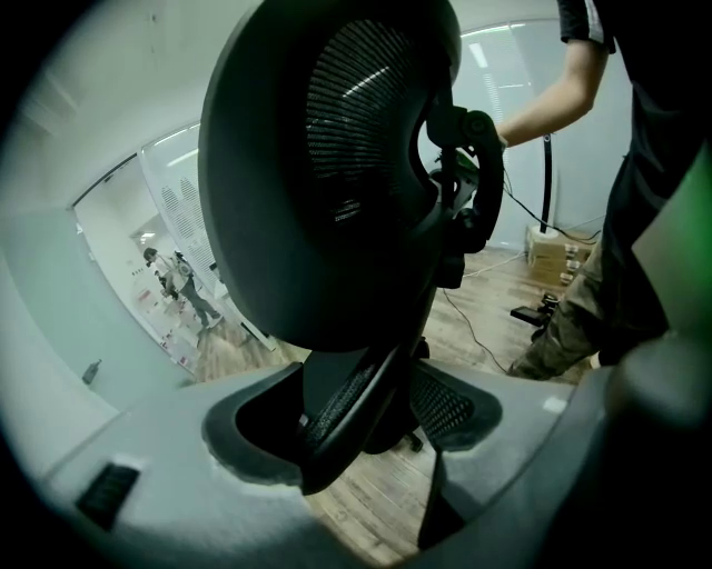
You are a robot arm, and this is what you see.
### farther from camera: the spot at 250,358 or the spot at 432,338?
The spot at 250,358

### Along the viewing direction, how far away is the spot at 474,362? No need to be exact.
Approximately 88 cm

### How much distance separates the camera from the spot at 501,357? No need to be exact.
Approximately 82 cm

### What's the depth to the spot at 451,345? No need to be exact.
Approximately 104 cm

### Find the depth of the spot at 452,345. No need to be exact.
Approximately 104 cm

